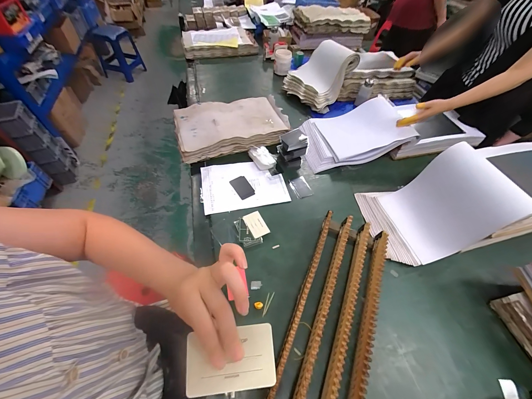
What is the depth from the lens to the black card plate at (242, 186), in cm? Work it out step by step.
Edge pixels: (235, 178), (249, 197)
True size parallel to the image plane ≈ 8.8 cm
Size in the image = √((249 − 235)² + (197 − 178)²) = 24 px
Focal length ≈ 230 px
Depth = focal length × true size ÷ size in the image = 230 × 8.8 ÷ 24 = 84.3 cm
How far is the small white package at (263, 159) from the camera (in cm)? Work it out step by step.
Edge pixels: (252, 146), (271, 168)
True size parallel to the image plane ≈ 11.4 cm
Size in the image = √((271 − 252)² + (168 − 146)²) = 29 px
Depth = focal length × true size ÷ size in the image = 230 × 11.4 ÷ 29 = 90.4 cm
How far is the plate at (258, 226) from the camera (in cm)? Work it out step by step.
Edge pixels: (248, 213), (262, 236)
True size parallel to the image plane ≈ 8.4 cm
Size in the image = √((262 − 248)² + (236 − 213)²) = 27 px
Depth = focal length × true size ÷ size in the image = 230 × 8.4 ÷ 27 = 71.6 cm
